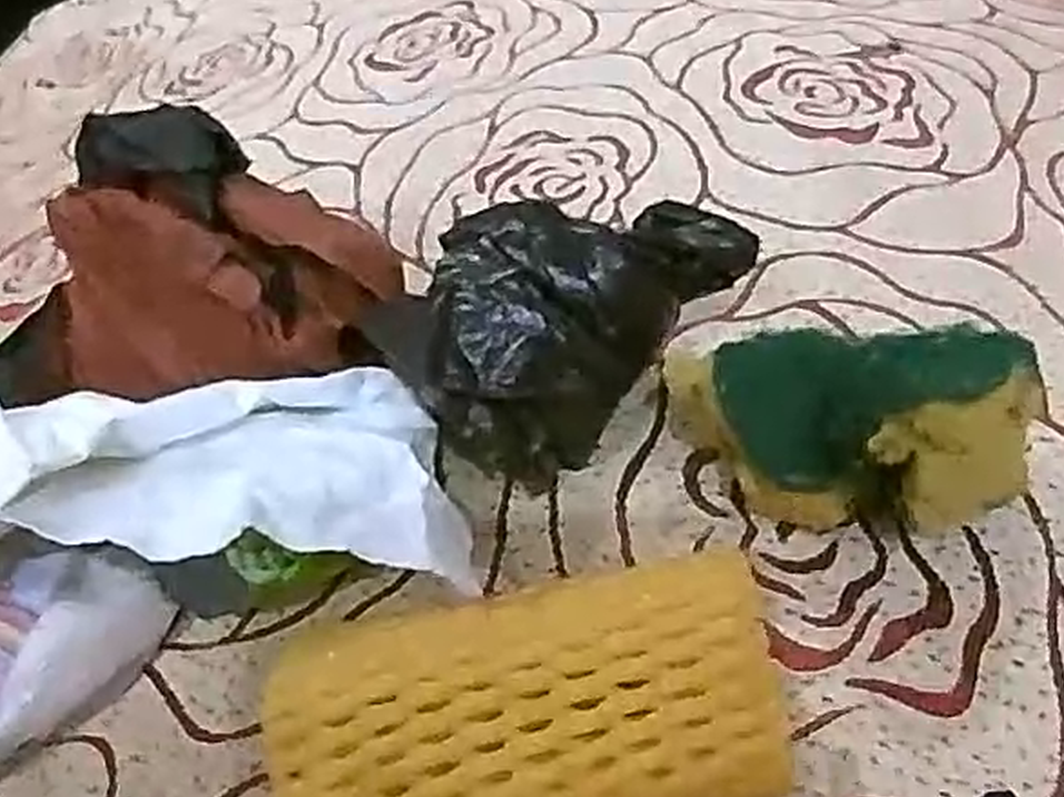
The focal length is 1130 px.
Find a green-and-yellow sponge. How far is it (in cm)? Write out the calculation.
Pixel: (827, 423)
Edges: (854, 339), (857, 515)
Apparent span = sqrt((857 - 854)^2 + (515 - 339)^2) = 176 px
Real span ≈ 3.0 cm
Distance = focal length * real span / apparent span = 1130 * 3.0 / 176 = 19.3 cm
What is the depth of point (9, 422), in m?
0.170
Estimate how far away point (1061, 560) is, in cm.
18.7
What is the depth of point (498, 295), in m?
0.198
